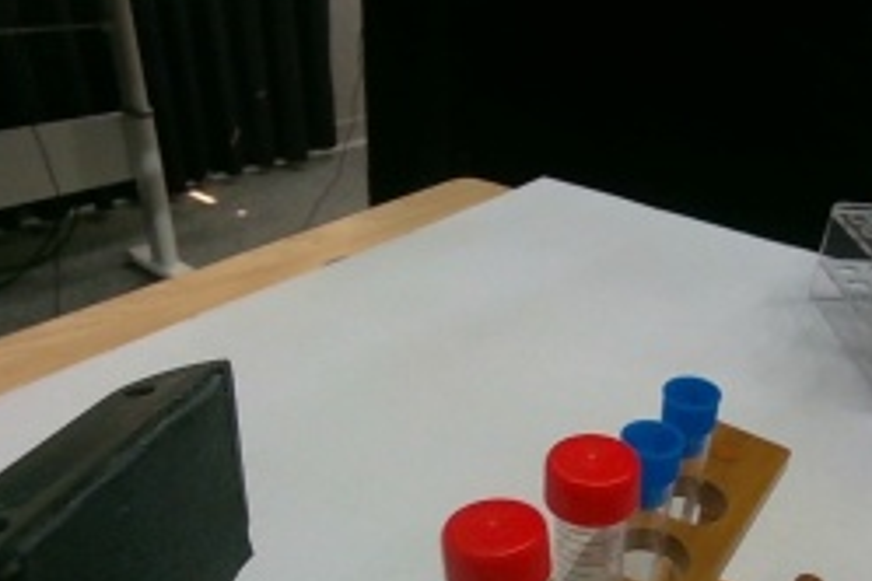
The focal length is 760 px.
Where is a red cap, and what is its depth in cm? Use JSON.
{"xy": [590, 460], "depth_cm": 16.6}
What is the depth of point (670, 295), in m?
0.555
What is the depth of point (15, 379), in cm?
43.4
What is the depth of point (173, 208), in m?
2.255
